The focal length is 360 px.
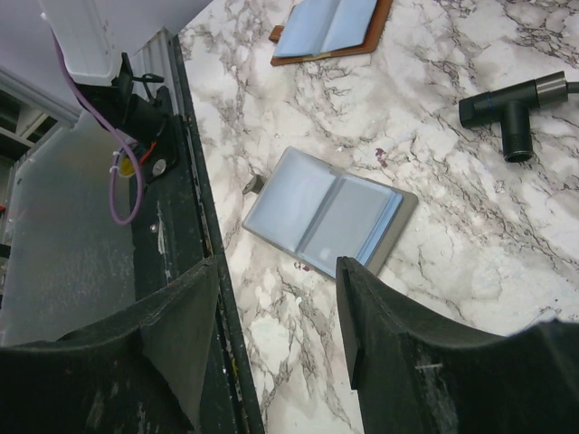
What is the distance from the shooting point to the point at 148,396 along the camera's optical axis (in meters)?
0.08

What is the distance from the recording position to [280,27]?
49.9 cm

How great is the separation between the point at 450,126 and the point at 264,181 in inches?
7.72

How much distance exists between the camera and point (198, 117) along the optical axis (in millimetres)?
553

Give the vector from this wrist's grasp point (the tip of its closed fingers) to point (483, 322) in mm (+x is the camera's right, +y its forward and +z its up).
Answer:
(146, 109, -56)

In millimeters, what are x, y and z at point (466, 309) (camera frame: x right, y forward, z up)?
(132, 267, -68)

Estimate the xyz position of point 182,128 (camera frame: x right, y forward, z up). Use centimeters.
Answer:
(-17.3, 55.7, 14.3)

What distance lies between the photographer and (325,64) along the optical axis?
17.38 inches

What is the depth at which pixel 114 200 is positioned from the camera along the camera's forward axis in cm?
59.4

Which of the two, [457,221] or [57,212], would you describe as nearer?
[457,221]

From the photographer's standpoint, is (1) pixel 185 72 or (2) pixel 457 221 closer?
(2) pixel 457 221

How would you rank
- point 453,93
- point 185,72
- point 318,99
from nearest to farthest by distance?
1. point 453,93
2. point 318,99
3. point 185,72

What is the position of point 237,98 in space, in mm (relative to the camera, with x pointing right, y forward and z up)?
(-80, 516, 177)

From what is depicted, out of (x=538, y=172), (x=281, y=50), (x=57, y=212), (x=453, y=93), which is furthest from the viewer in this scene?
(x=57, y=212)

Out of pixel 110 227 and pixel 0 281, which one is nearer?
pixel 110 227

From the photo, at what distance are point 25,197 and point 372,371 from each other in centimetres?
97.1

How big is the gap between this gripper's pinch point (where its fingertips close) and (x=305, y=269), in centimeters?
20.8

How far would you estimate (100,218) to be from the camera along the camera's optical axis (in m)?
0.60

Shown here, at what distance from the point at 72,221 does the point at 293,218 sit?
0.50 metres

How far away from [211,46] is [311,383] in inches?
21.96

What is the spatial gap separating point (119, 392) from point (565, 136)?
13.18 inches

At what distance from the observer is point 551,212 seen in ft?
0.85

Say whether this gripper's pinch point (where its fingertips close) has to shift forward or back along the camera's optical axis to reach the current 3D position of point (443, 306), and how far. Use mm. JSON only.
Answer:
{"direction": "forward", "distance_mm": 127}

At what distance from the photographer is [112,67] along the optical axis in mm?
447

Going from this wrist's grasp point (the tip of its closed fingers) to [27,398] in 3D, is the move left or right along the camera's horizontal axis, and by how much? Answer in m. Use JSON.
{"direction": "left", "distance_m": 0.031}

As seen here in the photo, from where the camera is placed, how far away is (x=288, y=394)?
1.043ft

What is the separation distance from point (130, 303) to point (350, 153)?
0.35 metres
